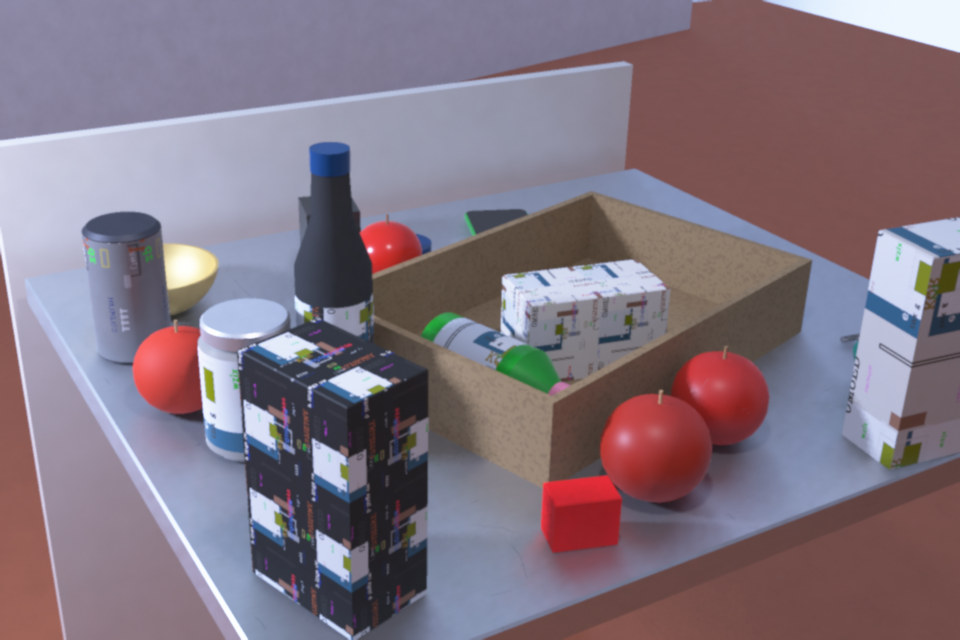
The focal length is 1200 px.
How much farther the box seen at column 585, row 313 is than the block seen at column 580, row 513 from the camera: 8.0 inches.
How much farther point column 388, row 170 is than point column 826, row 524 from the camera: 21.0 inches.
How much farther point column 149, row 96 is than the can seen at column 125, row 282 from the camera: 117.1 inches.
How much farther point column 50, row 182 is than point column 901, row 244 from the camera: 13.7 inches.
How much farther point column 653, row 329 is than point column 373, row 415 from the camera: 14.3 inches.
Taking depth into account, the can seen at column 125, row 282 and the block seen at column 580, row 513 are 17.8 inches apart.
